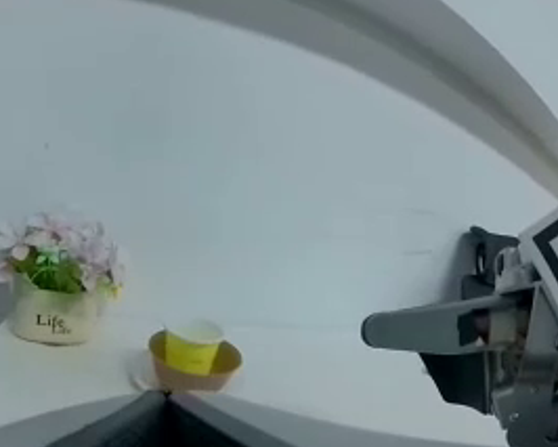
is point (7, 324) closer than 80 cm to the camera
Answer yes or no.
yes
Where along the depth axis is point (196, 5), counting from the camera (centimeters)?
about 49.5 cm
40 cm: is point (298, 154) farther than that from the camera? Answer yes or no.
yes
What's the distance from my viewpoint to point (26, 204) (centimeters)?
about 38.7 cm
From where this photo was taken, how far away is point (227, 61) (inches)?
about 21.1 in
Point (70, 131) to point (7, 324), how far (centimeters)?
about 32.4 cm
